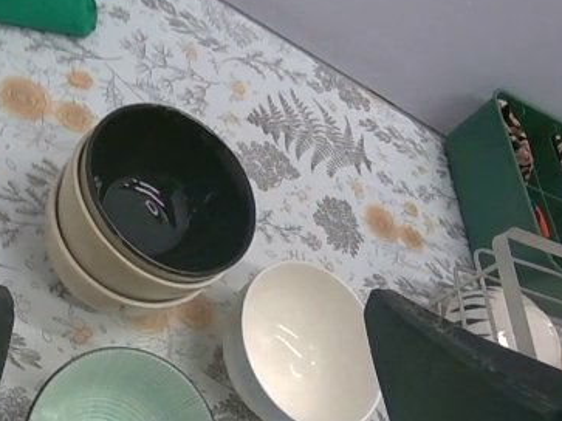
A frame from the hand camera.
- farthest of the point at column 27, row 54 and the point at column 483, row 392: The point at column 27, row 54
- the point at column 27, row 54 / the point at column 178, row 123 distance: 6.7 inches
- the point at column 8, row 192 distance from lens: 15.4 inches
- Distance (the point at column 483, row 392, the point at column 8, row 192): 14.5 inches
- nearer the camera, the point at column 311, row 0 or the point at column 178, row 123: The point at column 178, row 123
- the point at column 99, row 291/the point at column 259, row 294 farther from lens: The point at column 259, row 294
